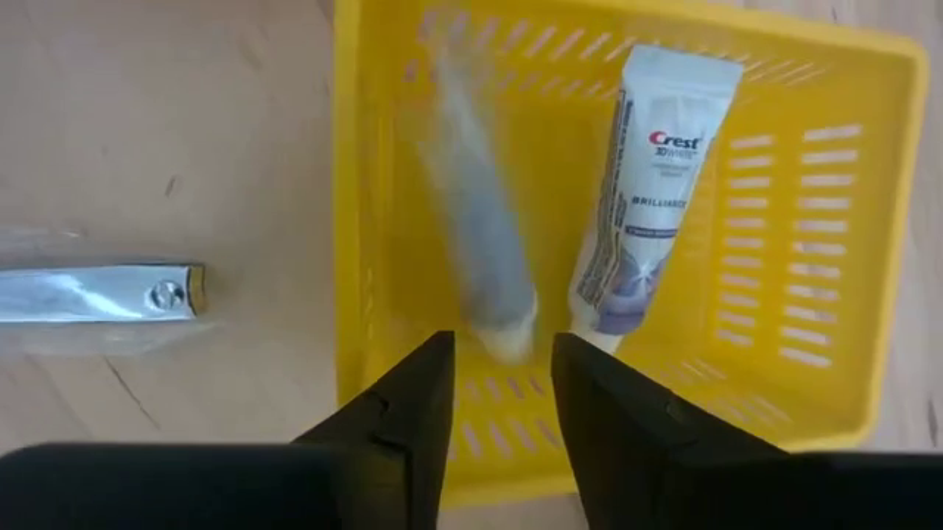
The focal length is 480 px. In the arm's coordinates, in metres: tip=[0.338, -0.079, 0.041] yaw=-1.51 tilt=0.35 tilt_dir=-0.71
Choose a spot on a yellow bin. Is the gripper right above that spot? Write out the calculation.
Yellow bin: at (761, 337)
Where the gripper would land: (469, 312)
Error right in the picture ≈ 0.100 m
Error up in the picture ≈ -0.011 m
Picture right, in the arm's axes = (cos(yaw), sin(yaw)) = (cos(-1.51), sin(-1.51)) = (0.061, -0.998)
Picture up, in the arm's axes = (-sin(yaw), cos(yaw)) = (0.998, 0.061)
Move = error right × picture right + error up × picture up = 0.100 × (0.061, -0.998) + (-0.011) × (0.998, 0.061) = (-0.005, -0.100) m
New position = tip + move = (0.338, -0.079) + (-0.005, -0.100) = (0.333, -0.179) m
Distance to move = √((-0.005)² + (-0.100)²) = 0.100 m
Lined up (within 0.02 m)? 0.100 ≥ 0.02, so no
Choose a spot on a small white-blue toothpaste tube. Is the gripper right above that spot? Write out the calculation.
Small white-blue toothpaste tube: at (679, 86)
Where the gripper would land: (469, 312)
Error right in the picture ≈ 0.046 m
Error up in the picture ≈ 0.063 m
Picture right, in the arm's axes = (cos(yaw), sin(yaw)) = (cos(-1.51), sin(-1.51)) = (0.061, -0.998)
Picture up, in the arm's axes = (-sin(yaw), cos(yaw)) = (0.998, 0.061)
Move = error right × picture right + error up × picture up = 0.046 × (0.061, -0.998) + 0.063 × (0.998, 0.061) = (0.066, -0.042) m
New position = tip + move = (0.338, -0.079) + (0.066, -0.042) = (0.404, -0.121) m
Distance to move = √(0.066² + (-0.042)²) = 0.078 m
Lined up (within 0.02 m)? 0.078 ≥ 0.02, so no
